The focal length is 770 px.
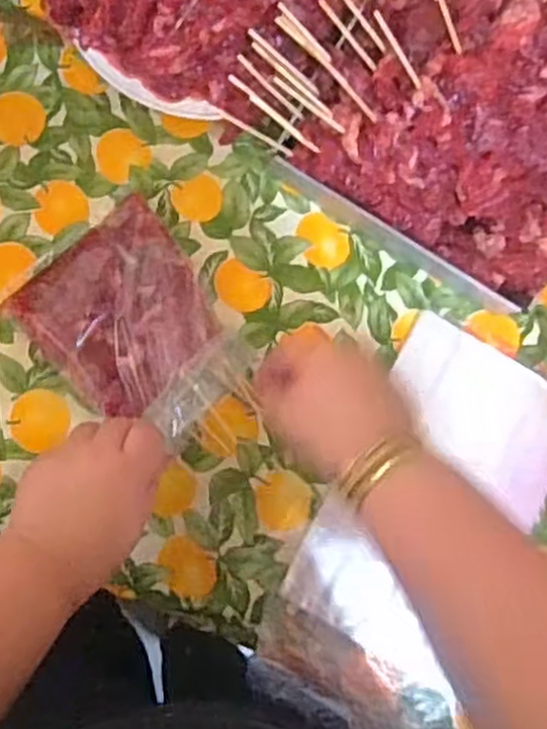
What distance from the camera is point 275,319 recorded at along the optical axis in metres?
0.640

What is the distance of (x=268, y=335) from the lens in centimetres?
63.7

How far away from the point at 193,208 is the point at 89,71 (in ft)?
0.478

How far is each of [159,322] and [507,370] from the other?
0.292m

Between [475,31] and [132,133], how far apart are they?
0.917 ft

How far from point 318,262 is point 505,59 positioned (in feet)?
0.694

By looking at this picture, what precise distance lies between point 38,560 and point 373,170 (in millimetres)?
365

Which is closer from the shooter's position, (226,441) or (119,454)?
(119,454)

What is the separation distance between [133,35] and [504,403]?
1.373 ft

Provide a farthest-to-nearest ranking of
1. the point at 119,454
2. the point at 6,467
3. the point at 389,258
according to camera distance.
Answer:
the point at 389,258
the point at 6,467
the point at 119,454

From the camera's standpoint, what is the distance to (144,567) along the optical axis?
0.614 m

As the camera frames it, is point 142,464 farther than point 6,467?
No

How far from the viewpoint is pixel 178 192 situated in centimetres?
61.9

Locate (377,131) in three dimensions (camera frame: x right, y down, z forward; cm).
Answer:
(7.7, -17.7, 57.8)

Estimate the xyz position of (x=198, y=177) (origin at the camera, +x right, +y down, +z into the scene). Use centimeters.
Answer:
(-6.3, -15.6, 62.1)

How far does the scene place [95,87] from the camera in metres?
0.603

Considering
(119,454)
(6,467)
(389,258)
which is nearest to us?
(119,454)

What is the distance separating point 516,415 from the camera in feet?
2.222

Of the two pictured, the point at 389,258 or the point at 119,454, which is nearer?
the point at 119,454

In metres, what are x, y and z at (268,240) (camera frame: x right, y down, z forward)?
(-0.006, -0.105, 0.637)

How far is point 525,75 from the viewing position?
0.608 metres

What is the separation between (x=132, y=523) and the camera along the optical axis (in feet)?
1.672

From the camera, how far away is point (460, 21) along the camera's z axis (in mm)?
589
